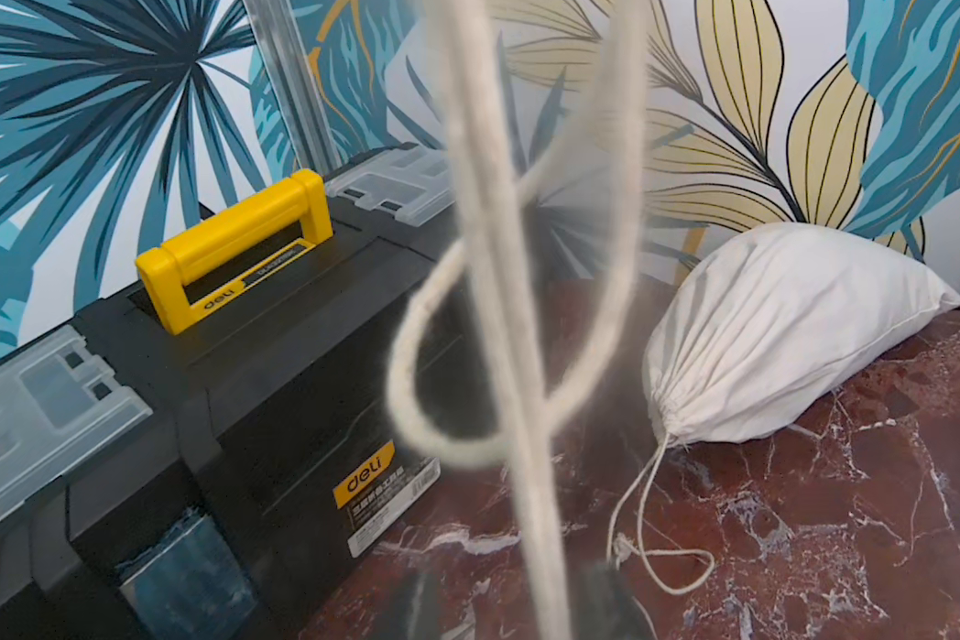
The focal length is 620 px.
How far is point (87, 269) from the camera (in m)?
0.527
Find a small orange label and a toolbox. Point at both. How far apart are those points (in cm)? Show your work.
Small orange label: at (375, 463), depth ≈ 42.1 cm
Toolbox: at (161, 475), depth ≈ 31.0 cm
Gap across the image ≈ 9.0 cm
Depth gap = 42.1 - 31.0 = 11.1 cm
Distance = sqrt(gap across the image^2 + depth gap^2) = sqrt(9.0^2 + 11.1^2) = 14.3 cm
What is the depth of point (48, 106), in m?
0.495
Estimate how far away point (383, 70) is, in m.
0.699
